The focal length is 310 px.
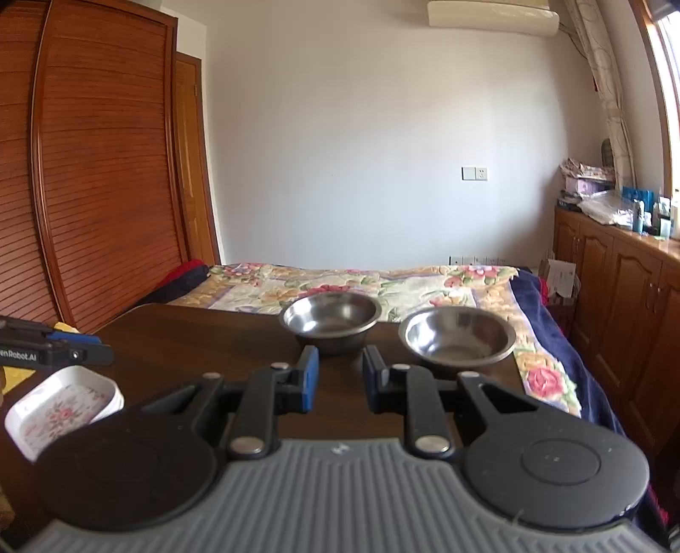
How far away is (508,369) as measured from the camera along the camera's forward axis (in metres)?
0.30

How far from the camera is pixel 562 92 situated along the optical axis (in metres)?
1.40

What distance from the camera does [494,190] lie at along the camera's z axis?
1.77m

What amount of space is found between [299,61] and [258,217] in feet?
3.90

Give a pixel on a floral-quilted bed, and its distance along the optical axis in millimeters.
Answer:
[340, 281], 1325 millimeters

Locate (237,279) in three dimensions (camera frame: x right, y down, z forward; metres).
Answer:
(-0.472, -0.008, 1.361)

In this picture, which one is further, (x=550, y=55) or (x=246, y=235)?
(x=246, y=235)

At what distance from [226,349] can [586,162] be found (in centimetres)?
227.1

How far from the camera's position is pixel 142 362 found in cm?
36.1

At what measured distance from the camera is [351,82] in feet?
5.77

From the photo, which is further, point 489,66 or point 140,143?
point 489,66

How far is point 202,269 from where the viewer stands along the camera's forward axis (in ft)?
4.43

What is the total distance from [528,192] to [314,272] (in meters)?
1.44

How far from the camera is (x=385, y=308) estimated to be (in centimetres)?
106.9

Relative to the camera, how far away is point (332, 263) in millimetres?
2207

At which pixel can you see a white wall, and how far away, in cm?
[361,149], 189.7 cm

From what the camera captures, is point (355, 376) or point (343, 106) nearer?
point (355, 376)

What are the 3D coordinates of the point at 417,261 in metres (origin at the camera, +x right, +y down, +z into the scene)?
(0.495, -0.131, 2.052)

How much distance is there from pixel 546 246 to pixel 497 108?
0.95m
